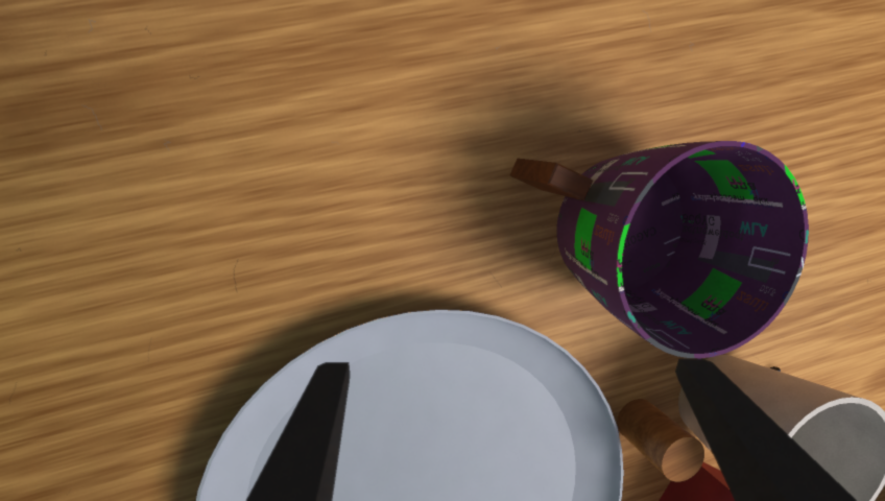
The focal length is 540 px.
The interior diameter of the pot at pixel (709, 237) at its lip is 3.8 in.
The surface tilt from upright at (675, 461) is 90°.
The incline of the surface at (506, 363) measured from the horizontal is 2°.
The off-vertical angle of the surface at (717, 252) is 9°.
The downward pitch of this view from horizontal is 72°.
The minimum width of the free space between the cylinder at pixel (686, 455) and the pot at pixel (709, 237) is 2.7 in.
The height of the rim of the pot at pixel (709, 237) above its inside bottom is 3.0 in.
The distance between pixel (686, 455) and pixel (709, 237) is 4.9 in.
